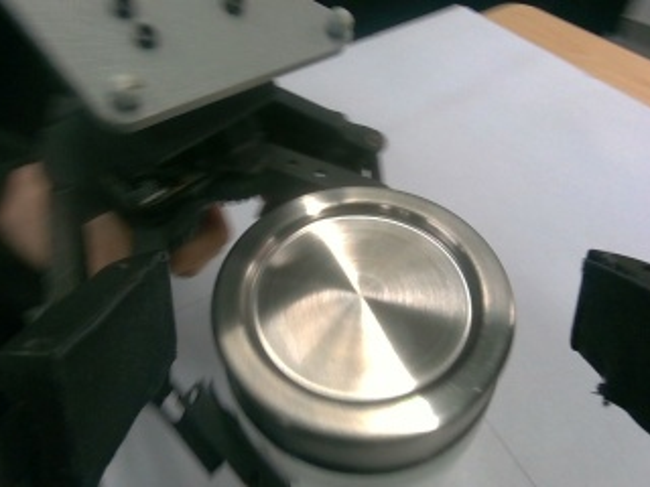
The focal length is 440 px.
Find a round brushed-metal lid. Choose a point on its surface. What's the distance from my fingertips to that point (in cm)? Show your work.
Where the fingertips would meet: at (367, 268), depth ≈ 11.2 cm
Round brushed-metal lid: at (364, 297), depth ≈ 10.7 cm
Ahead = object depth - fingertip depth = 10.7 - 11.2 = -0.5 cm
Right of the fingertips ≈ -0.1 cm
Down from the fingertips ≈ 0.7 cm
Straight-line distance = √(ahead² + right² + down²) = √((-0.5)² + (-0.1)² + 0.7²) = 0.9 cm
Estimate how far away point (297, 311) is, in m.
0.106
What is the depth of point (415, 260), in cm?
11.5
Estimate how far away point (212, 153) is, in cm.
13.4
